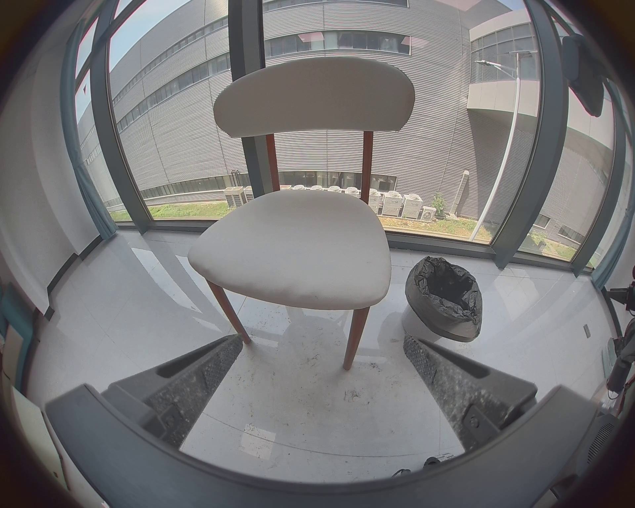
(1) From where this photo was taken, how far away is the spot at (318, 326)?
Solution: Around 62 cm
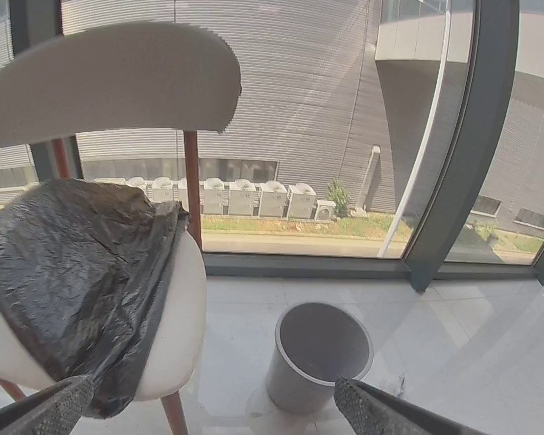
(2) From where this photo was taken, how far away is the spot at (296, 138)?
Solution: Around 87 cm
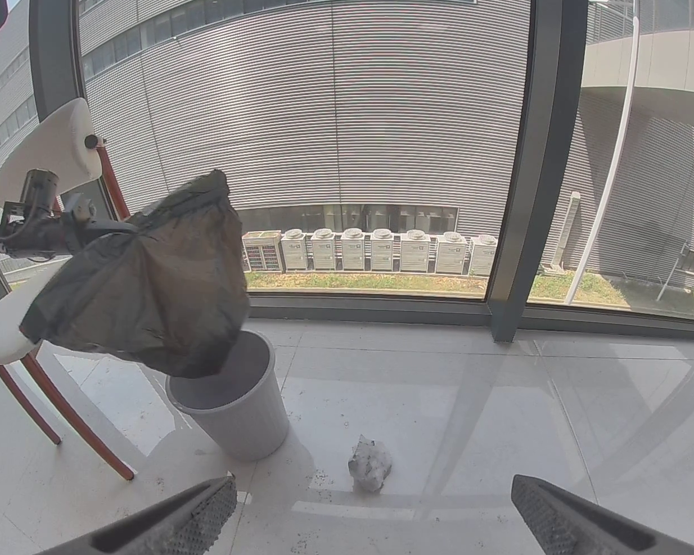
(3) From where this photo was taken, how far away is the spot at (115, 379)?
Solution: Around 82 cm
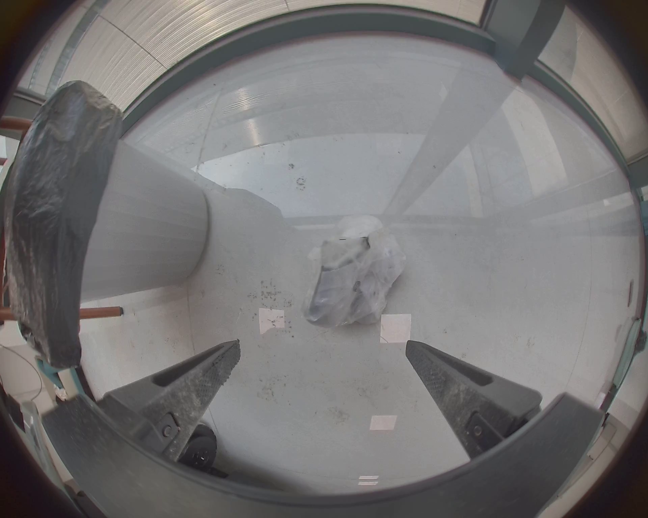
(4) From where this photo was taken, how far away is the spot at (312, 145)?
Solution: Around 21 cm
